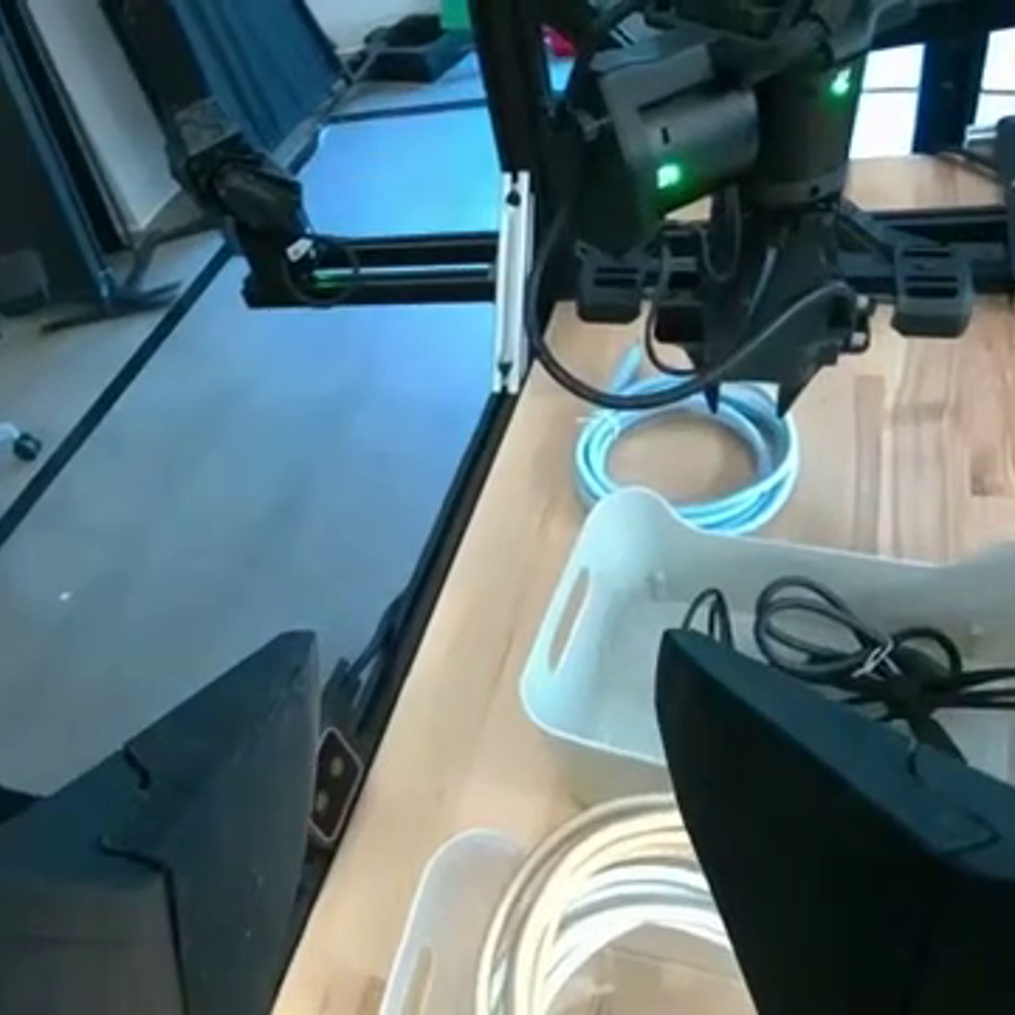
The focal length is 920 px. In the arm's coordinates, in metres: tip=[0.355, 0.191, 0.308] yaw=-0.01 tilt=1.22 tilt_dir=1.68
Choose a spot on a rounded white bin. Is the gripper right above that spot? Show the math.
Rounded white bin: pixel (996, 596)
Spot straight below the gripper: below the picture
Error right in the picture: about 0.167 m
Error up in the picture: about 0.194 m
Picture right, in the arm's axes = (cos(yaw), sin(yaw)) = (cos(-0.01), sin(-0.01)) = (1.000, -0.010)
Picture up, in the arm's axes = (-sin(yaw), cos(yaw)) = (0.010, 1.000)
Move = error right * picture right + error up * picture up = 0.167 * (1.000, -0.010) + 0.194 * (0.010, 1.000) = (0.169, 0.192) m
Goal = tip + move = (0.355, 0.191) + (0.169, 0.192) = (0.524, 0.383) m
Distance to move = sqrt(0.169^2 + 0.192^2) = 0.256 m
Lined up (within 0.02 m)? 0.256 >= 0.02, so no
